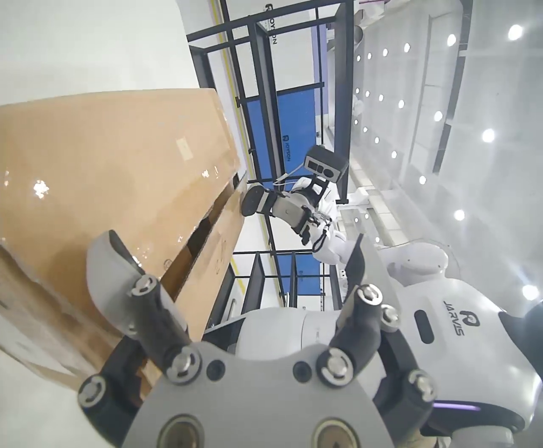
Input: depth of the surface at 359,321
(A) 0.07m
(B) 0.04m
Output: A
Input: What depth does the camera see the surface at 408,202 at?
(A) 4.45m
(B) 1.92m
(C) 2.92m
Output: A
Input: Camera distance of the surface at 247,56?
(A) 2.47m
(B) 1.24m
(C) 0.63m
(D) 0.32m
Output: A
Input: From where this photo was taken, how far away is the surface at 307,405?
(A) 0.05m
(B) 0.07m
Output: A
